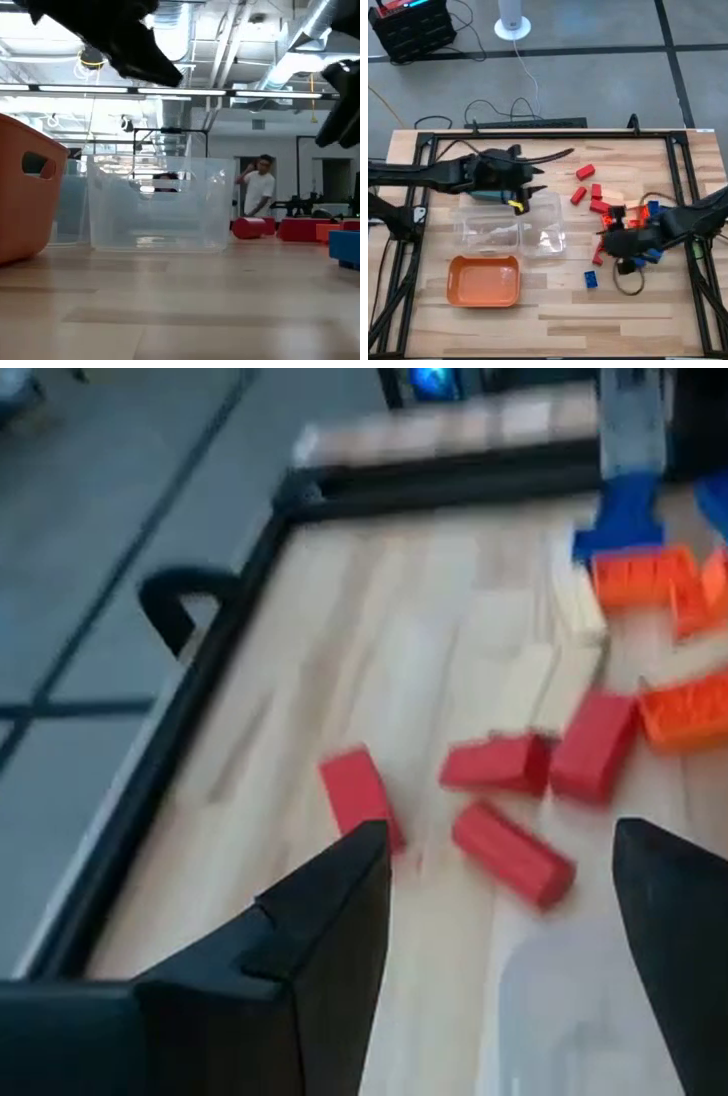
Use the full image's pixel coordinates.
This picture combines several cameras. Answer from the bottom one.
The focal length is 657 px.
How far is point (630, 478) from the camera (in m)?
0.516
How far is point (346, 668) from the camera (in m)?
0.475
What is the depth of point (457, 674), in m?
0.446
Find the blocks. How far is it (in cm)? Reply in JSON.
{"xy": [599, 743], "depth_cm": 35.5}
